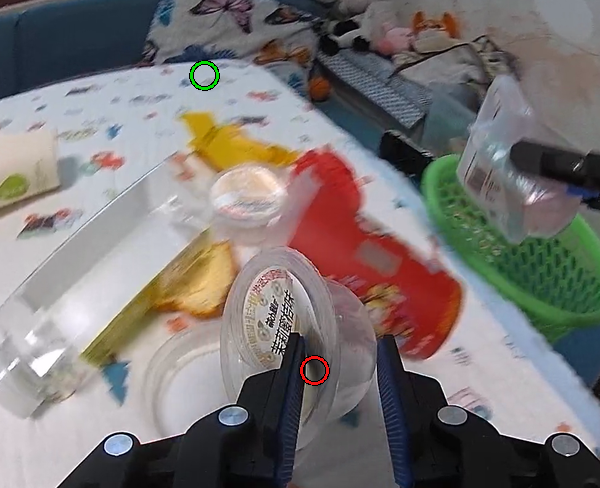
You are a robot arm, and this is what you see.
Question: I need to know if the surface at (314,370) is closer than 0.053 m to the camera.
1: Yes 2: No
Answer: 2

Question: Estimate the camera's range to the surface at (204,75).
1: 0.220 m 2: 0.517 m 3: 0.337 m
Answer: 2

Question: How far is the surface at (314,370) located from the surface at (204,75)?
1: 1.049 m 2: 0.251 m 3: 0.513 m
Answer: 3

